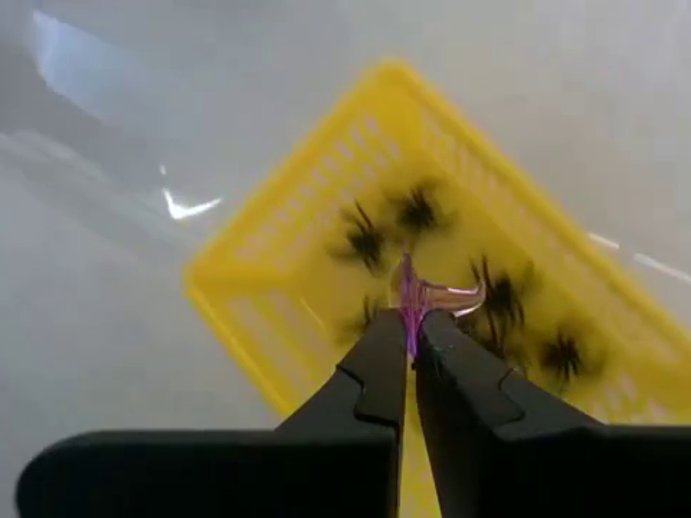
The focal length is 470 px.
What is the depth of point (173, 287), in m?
0.239
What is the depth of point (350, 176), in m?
0.195
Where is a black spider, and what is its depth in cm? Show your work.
Position in the image: (366, 239)
Endpoints: (345, 232), (386, 242)
Size in pixels = √((386 − 345)² + (242 − 232)²) = 42 px
Actual size ≈ 1.9 cm
Distance = focal length × actual size / size in pixels = 470 × 1.9 / 42 = 21.3 cm
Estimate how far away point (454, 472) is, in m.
0.076
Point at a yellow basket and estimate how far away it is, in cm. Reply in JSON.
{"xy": [277, 295], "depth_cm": 20.9}
